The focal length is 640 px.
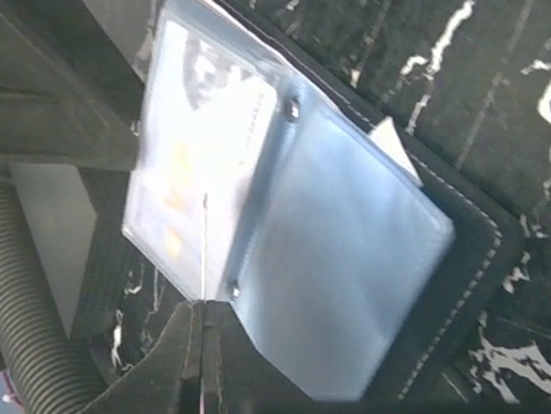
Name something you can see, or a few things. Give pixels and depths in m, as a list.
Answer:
- black cover [469,261]: 0.142 m
- sleeve [199,151]: 0.210 m
- card [202,253]: 0.221 m

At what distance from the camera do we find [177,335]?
112 mm

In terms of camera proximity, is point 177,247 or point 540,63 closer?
point 540,63

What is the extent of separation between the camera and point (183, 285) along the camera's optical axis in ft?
0.771

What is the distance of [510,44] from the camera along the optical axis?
135 mm

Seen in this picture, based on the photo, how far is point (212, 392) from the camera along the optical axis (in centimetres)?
8.7

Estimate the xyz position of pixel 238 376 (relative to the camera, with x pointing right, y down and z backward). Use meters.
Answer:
(-0.006, 0.025, -0.092)

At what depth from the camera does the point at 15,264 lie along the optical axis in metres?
0.377

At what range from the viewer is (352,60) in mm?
173

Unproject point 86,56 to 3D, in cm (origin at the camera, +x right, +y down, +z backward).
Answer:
(-6.7, -5.3, -22.2)

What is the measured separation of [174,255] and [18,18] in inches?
3.85

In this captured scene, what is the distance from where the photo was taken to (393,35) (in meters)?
0.160

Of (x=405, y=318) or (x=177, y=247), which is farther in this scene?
(x=177, y=247)

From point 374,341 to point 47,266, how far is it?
0.818 ft

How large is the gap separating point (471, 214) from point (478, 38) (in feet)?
0.123

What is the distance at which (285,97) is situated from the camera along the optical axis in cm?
18.1

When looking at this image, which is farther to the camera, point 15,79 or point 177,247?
point 177,247

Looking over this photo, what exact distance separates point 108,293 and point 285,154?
17.5 centimetres
